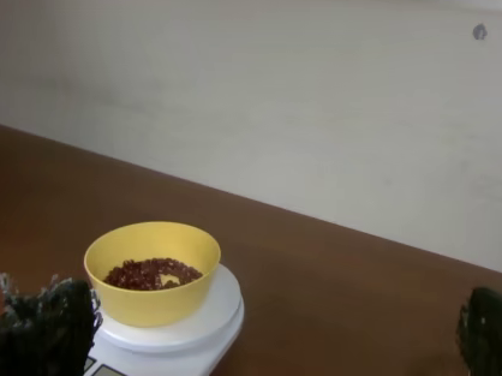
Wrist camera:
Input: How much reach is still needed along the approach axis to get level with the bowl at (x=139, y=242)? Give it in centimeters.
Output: 25.9 centimeters
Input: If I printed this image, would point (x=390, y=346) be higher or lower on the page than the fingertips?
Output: Lower
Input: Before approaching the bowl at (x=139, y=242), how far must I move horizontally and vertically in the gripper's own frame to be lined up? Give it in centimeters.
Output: Left by 15.0 centimeters; down by 17.5 centimeters
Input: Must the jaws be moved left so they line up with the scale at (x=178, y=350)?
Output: Yep
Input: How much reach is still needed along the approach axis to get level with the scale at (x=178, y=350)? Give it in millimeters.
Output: 154 millimeters
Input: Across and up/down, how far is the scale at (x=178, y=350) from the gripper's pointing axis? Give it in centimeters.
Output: Left by 8.7 centimeters; down by 20.6 centimeters
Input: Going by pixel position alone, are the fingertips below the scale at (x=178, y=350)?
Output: Nope
